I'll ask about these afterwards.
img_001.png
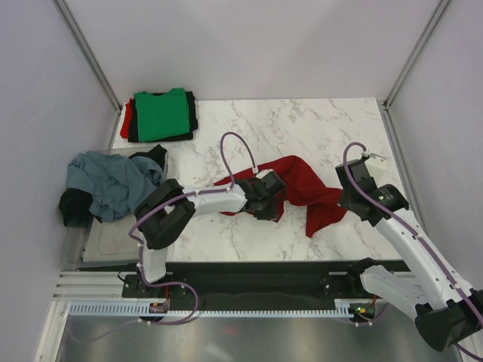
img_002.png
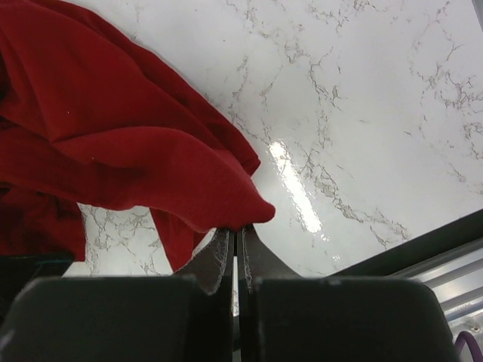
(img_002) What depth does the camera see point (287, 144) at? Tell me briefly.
Roughly 29.5 centimeters.

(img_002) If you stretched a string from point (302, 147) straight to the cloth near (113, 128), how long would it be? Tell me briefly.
Looks like 17.8 centimeters.

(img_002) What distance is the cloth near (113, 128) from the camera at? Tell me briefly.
26.1 centimeters.

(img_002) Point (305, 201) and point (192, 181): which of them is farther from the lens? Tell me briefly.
That's point (305, 201).

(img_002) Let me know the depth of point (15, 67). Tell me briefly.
Looks like 26.6 centimeters.

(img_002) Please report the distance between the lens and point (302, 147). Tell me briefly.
It's about 29.5 centimeters away.

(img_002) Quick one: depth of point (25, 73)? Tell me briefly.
Point (25, 73) sits about 26.6 centimeters away.

